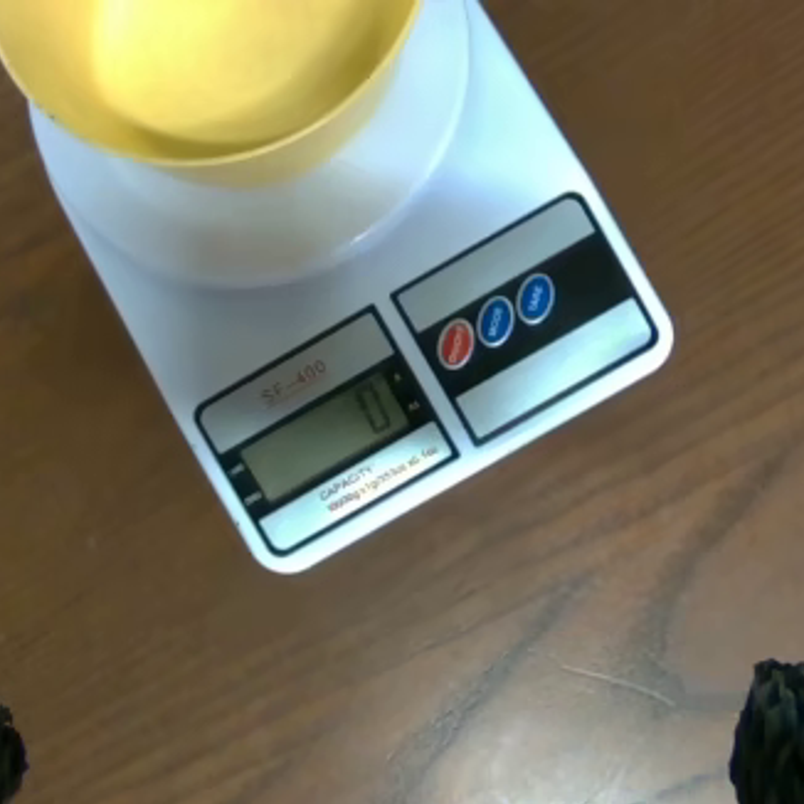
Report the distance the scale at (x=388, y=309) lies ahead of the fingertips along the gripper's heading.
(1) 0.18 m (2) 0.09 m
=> (1) 0.18 m
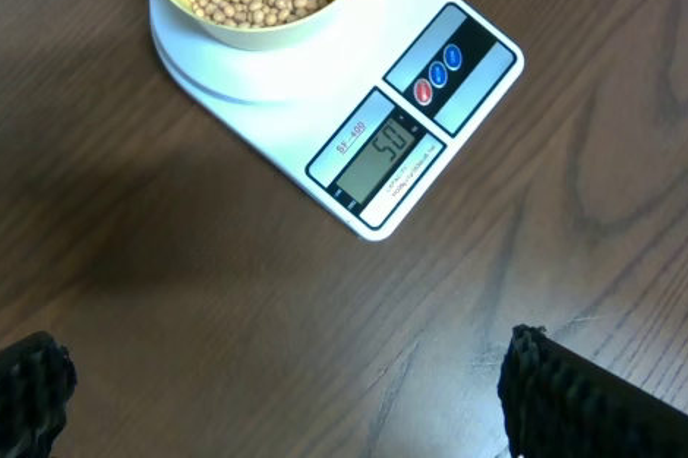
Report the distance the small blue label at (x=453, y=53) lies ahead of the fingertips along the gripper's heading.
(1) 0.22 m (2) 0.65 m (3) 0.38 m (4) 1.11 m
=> (1) 0.22 m
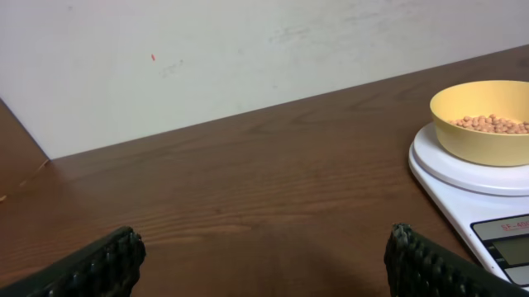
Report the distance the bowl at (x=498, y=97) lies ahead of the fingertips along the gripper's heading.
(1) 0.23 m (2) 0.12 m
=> (1) 0.23 m
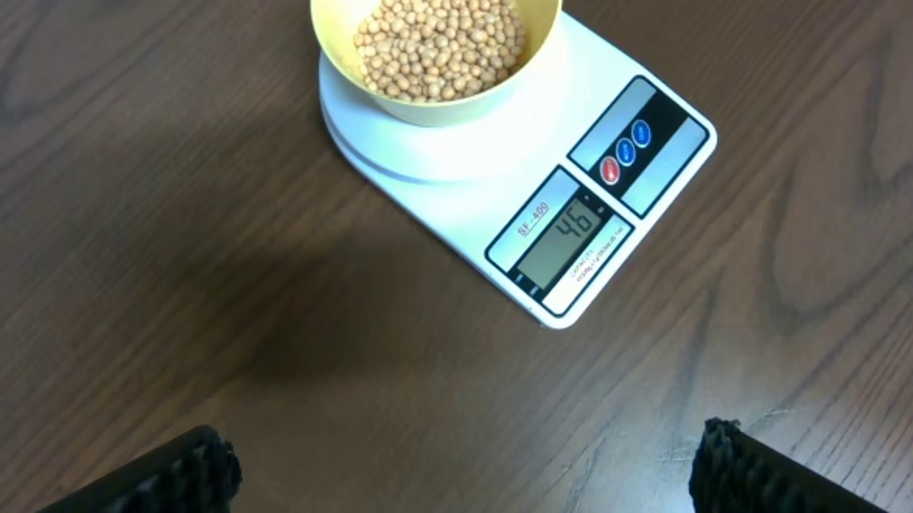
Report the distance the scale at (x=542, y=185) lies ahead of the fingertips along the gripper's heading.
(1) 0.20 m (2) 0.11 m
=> (1) 0.20 m
